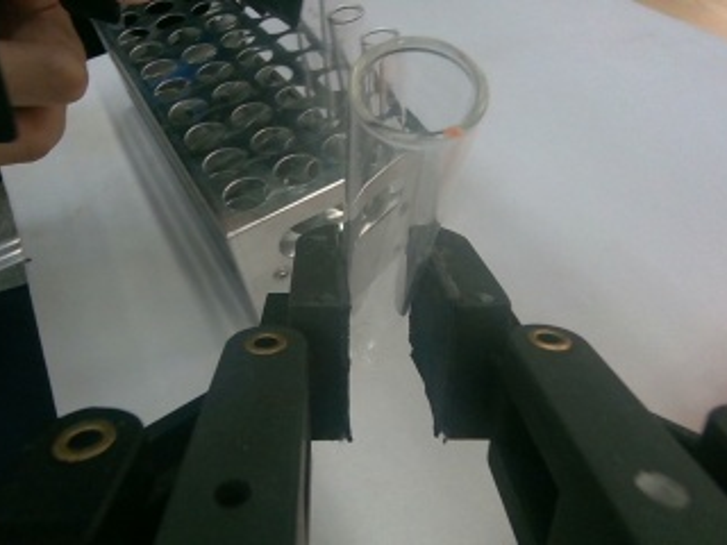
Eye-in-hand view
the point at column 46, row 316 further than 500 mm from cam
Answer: no
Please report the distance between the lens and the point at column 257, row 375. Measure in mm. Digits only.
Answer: 64
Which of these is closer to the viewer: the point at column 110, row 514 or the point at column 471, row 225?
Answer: point at column 110, row 514
